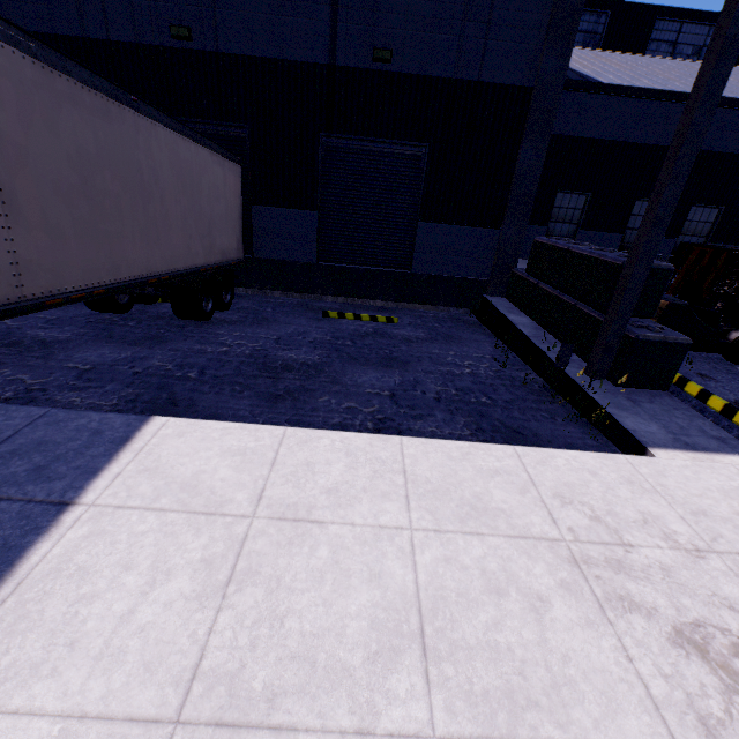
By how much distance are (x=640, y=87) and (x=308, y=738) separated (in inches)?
546

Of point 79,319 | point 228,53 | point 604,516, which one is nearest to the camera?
point 604,516

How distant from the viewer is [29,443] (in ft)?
11.2

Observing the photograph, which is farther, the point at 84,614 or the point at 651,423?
the point at 651,423

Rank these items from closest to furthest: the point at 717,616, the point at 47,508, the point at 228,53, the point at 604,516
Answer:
the point at 717,616, the point at 47,508, the point at 604,516, the point at 228,53

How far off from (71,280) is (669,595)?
690 centimetres

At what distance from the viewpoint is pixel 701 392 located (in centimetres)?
598

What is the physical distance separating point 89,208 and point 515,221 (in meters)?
10.2

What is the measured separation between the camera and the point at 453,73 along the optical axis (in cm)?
952

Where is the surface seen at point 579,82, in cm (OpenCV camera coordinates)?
(536, -733, 945)

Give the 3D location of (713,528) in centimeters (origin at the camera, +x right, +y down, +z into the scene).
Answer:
(303, 140, 325)

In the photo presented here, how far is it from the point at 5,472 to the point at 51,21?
12275mm

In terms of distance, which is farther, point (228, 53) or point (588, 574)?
point (228, 53)

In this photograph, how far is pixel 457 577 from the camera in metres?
2.60

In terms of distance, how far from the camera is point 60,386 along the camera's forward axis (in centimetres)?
545

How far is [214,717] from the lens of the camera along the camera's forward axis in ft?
5.94

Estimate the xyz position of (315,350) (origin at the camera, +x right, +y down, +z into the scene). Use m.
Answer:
(-1.15, -0.41, 7.95)

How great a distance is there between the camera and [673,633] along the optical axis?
2.39 meters

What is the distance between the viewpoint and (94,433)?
3.64 m

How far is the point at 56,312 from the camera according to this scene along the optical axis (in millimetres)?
8758

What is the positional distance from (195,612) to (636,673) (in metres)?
2.63

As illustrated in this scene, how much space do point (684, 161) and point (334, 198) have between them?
27.2 ft

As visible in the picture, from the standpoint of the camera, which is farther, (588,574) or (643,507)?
(643,507)
